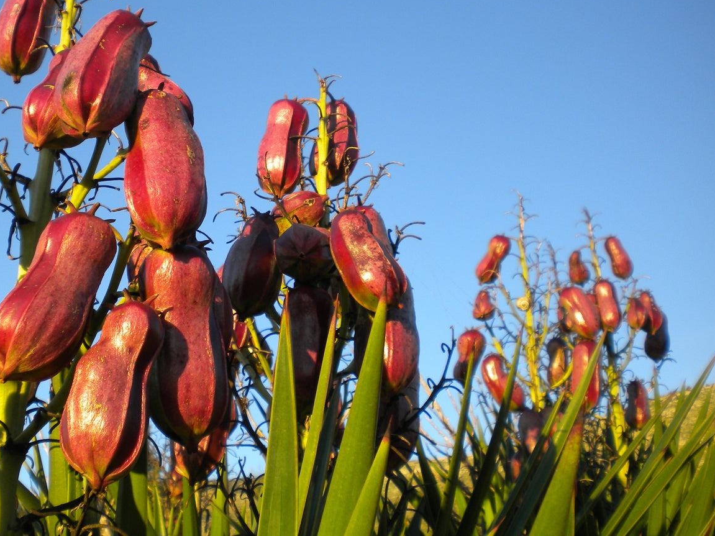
Input: What depth does the camera see the red seed pod located at 184,344 at in centimetres? Reply in plain English.
Output: That's 31.1 cm.
Input: The cluster of seed pods located at 566,336 further away than pixel 25,35?
Output: yes
Input: What is the distance between the cluster of seed pods located at 566,336 and the red seed pod located at 184,344, measured point to point in centimetres? Reply in plain English.
Output: They're about 91.9 cm apart.
Input: I'd like the distance from the camera to pixel 179,145. Use centimetres. Reply in plain English.
Output: 32.5 cm from the camera.
Input: closer one? pixel 46,330 / pixel 117,29
Reply in plain English.
Output: The nearer one is pixel 46,330.
Input: What distance separates pixel 179,145 from pixel 25,35 in centimetres? Reply in plain English.
Output: They're about 11.1 cm apart.
